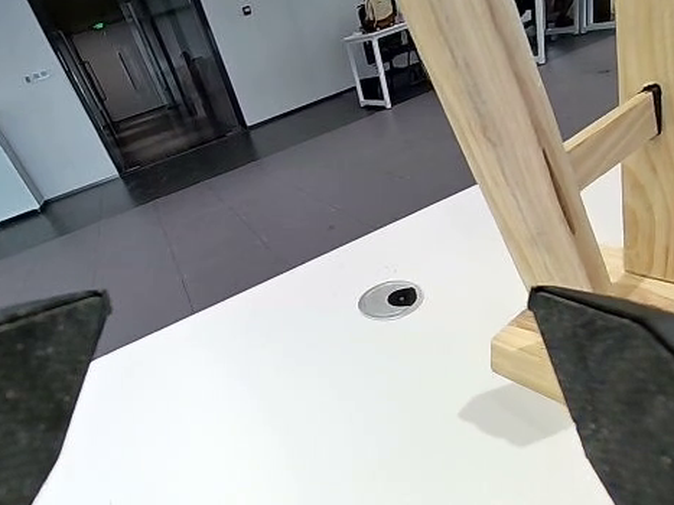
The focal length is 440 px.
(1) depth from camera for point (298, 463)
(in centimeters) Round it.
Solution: 28
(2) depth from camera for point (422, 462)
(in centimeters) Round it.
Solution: 25
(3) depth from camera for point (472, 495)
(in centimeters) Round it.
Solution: 23
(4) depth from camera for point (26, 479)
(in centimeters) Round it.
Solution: 7
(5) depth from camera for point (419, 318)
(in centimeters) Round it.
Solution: 39
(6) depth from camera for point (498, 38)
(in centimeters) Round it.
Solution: 18
